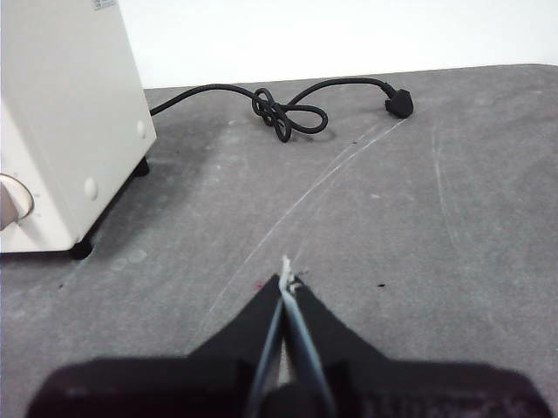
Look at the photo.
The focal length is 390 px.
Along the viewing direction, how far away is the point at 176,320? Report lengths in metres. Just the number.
0.272
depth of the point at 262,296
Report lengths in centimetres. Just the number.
10.8
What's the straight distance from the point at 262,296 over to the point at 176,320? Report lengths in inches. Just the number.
7.3
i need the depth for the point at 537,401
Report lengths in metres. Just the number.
0.053
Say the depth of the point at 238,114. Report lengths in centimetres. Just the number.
59.4
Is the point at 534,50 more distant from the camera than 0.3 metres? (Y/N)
Y
